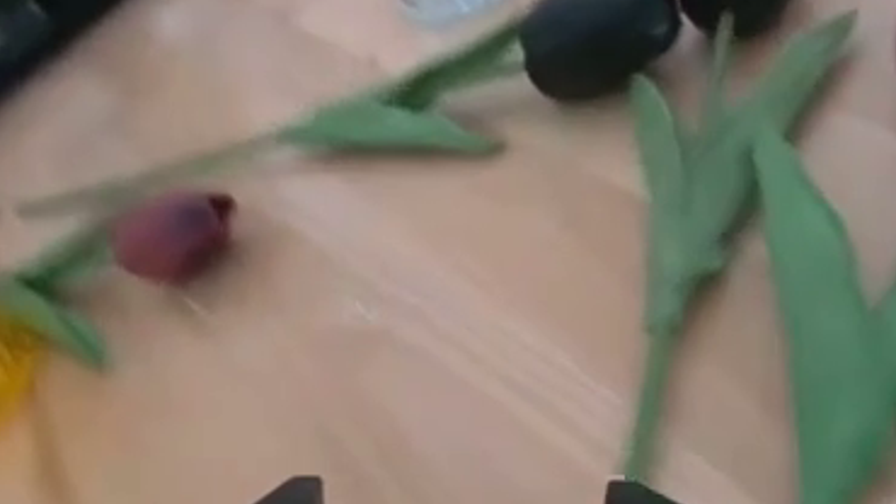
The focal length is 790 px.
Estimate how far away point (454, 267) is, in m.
0.231
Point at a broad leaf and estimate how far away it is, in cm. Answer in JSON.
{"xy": [846, 420], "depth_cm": 14.8}
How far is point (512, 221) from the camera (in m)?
0.231
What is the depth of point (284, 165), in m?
0.310
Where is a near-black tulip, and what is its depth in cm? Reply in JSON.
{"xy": [599, 27], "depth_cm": 22.5}
